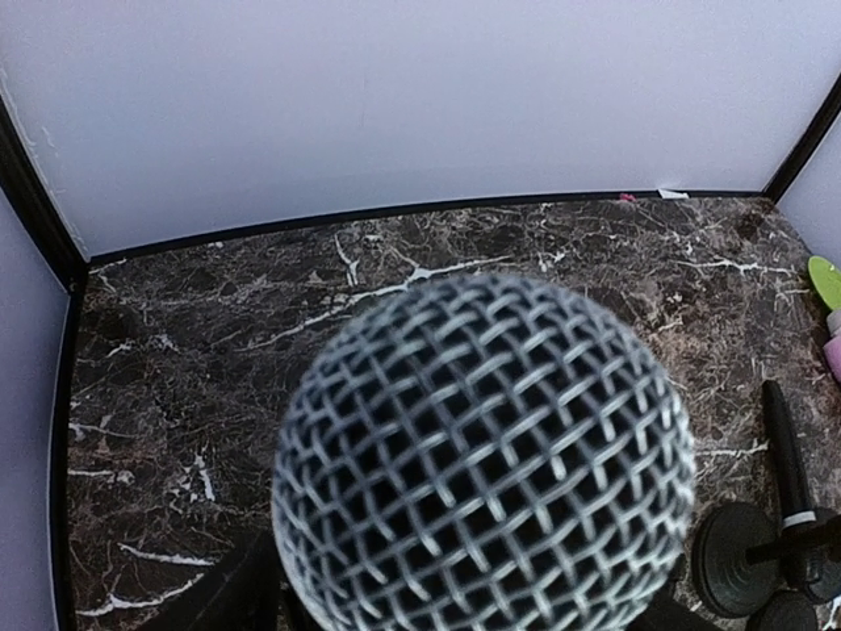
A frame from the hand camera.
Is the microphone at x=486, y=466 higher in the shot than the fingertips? yes
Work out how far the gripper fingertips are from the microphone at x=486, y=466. ~0.051 m
